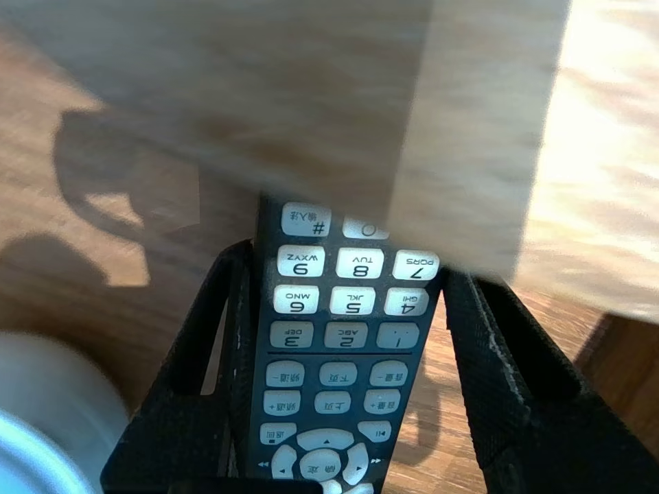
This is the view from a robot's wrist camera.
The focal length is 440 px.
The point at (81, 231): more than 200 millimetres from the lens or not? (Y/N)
N
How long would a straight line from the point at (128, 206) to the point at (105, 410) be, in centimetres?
approximately 6.0 centimetres
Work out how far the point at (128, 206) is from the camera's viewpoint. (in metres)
approximately 0.129 metres
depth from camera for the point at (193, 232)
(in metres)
approximately 0.133 metres
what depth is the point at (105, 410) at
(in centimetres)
approximately 12.1 centimetres
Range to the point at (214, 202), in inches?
approximately 5.2 inches
